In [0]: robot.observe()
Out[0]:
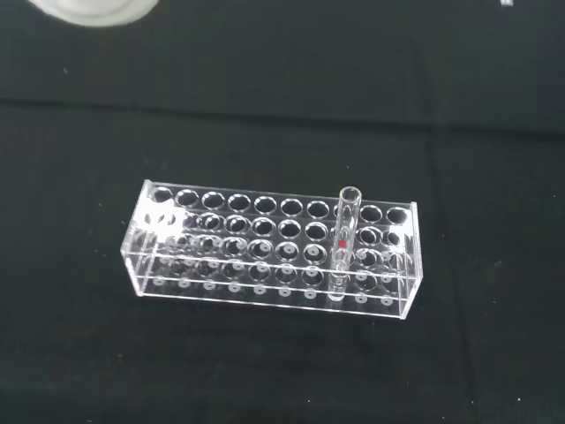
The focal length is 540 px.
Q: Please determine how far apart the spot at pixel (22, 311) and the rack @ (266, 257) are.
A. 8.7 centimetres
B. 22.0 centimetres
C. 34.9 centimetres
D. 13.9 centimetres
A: B
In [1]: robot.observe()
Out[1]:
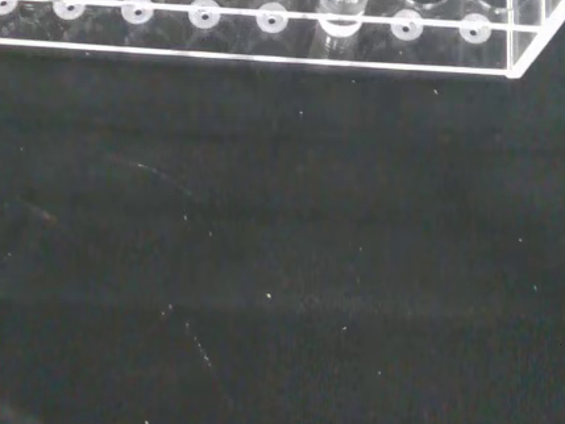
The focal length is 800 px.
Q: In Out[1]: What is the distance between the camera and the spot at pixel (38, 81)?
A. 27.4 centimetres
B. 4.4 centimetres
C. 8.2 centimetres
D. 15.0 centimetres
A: A
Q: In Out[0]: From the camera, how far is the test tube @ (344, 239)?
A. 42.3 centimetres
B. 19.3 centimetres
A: A
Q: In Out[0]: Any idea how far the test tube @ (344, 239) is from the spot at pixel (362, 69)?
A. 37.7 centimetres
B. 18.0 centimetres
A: A
